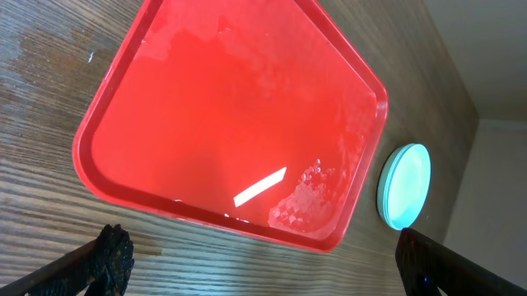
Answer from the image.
Q1. Project the fingertip-to-tray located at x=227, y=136 vector onto the approach axis: how long is it? A rough figure will do. Reply in plain English.
A1. About 205 mm along the axis.

Q2. Camera view: the tray left or right of the gripper? Reply in plain English.
A2. Left, that's it.

